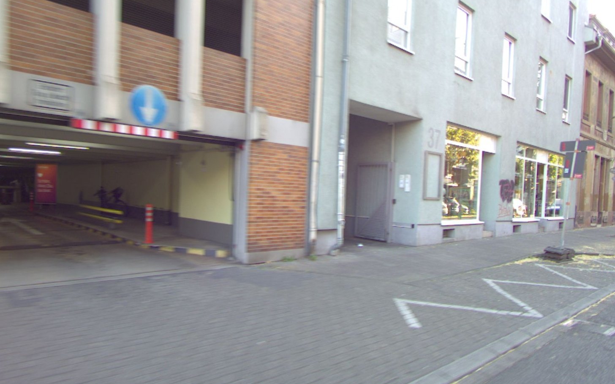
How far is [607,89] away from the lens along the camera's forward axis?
24.6 meters

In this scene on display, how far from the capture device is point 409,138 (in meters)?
11.4

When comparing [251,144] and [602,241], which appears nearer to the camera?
[251,144]

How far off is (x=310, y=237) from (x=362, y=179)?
4.40 m

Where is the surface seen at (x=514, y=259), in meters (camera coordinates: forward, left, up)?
(10.08, -4.69, -1.50)

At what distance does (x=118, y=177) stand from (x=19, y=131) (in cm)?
762

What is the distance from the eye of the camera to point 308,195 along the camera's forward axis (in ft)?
27.4

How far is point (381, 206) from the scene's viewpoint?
1165cm

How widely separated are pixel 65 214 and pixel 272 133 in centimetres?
1021

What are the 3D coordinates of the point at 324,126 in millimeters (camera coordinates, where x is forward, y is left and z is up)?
(8400, -308, 1240)

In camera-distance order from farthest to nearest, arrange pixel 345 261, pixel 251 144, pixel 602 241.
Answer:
1. pixel 602 241
2. pixel 345 261
3. pixel 251 144

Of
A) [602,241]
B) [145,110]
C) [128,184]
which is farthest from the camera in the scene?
[602,241]

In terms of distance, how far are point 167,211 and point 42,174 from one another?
956 centimetres

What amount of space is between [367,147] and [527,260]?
482 centimetres

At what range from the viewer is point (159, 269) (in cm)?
631

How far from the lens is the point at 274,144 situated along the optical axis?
7.69 meters

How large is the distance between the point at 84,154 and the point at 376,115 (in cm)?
1024

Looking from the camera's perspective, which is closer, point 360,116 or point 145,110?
point 145,110

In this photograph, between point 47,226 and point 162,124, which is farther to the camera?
point 47,226

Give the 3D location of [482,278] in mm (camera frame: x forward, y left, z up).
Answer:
(7846, -3106, -1493)

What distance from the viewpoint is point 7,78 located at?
477 centimetres

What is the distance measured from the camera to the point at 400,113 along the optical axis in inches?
423

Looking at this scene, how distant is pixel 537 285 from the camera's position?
782cm
